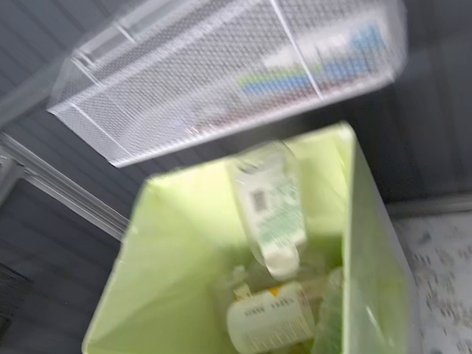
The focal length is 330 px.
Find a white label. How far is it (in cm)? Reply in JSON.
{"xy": [271, 318], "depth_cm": 39.4}
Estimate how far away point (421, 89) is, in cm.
41.0
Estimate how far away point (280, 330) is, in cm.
39.3
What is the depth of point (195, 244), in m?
0.495
